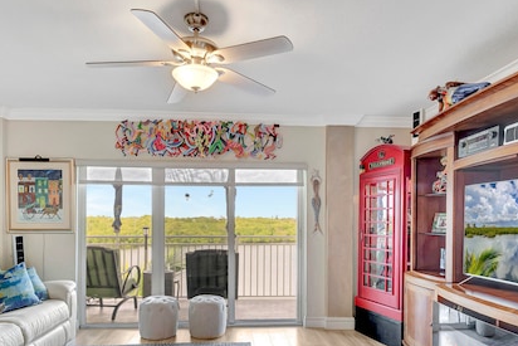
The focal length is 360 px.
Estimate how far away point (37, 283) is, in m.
3.502
